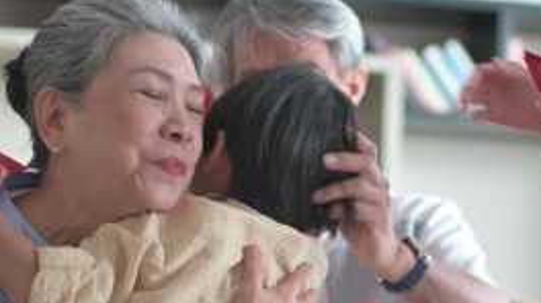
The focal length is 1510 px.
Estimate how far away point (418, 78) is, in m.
4.316
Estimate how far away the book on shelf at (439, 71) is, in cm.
435.5
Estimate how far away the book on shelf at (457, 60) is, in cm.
436.3
